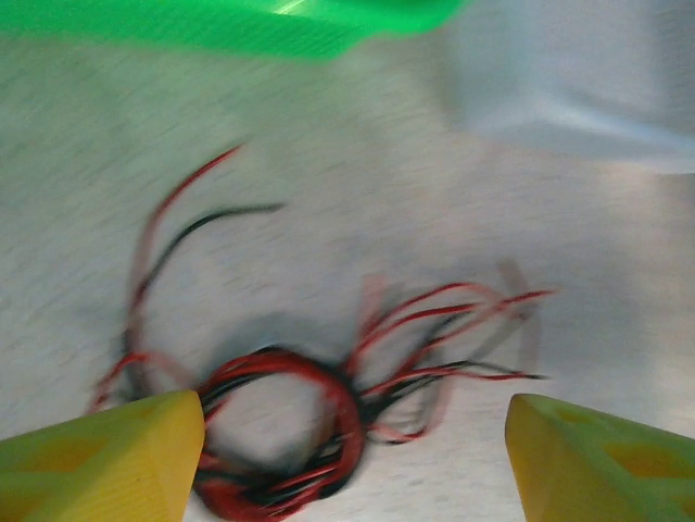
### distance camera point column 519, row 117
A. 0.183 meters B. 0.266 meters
B

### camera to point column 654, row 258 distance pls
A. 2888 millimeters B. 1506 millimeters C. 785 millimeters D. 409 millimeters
D

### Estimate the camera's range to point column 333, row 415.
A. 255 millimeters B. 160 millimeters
A

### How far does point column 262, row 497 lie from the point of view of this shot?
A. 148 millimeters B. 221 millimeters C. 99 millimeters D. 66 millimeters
B

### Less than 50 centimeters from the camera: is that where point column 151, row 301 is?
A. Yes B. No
A

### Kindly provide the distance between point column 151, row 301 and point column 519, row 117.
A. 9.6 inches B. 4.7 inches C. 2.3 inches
A

